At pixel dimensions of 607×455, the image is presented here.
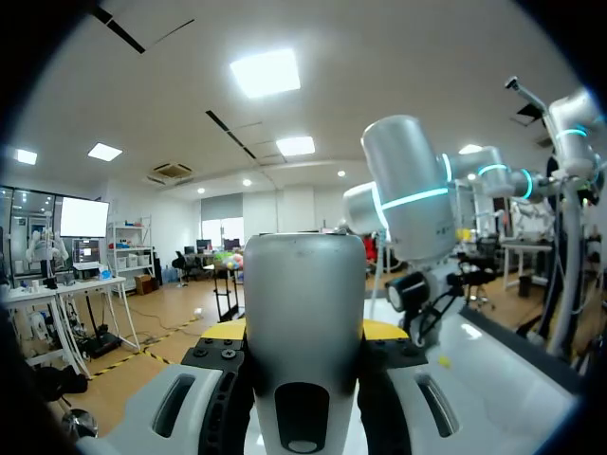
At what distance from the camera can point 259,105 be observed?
6.632ft

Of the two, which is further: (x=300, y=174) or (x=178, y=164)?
(x=300, y=174)

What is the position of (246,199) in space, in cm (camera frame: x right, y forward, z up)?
(-167.4, 517.8, 94.1)

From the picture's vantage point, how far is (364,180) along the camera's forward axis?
5139 mm

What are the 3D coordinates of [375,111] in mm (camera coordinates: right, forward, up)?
(905, 2251, 1673)

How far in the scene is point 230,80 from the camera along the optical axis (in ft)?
4.775

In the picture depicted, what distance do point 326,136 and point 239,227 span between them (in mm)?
3361

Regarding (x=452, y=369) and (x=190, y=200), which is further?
(x=190, y=200)

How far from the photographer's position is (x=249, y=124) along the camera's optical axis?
242.6cm

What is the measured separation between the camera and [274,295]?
0.225ft

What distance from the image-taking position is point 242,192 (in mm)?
5206

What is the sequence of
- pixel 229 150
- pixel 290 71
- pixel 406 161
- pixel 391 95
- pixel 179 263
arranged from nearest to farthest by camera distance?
pixel 406 161, pixel 290 71, pixel 391 95, pixel 229 150, pixel 179 263

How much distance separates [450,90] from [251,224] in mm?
5065

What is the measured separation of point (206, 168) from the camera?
12.059 feet

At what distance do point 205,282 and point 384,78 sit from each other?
5.492 metres

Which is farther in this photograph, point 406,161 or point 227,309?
point 227,309

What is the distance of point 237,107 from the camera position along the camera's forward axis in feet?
6.453

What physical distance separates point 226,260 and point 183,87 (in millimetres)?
2005

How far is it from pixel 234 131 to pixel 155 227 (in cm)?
344.7

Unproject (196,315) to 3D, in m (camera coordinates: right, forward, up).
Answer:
(-1.583, 2.375, -1.147)

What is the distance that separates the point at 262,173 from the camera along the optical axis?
4.303 m

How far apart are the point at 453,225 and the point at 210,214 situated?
19.409 ft

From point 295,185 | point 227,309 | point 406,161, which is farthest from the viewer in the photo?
point 295,185
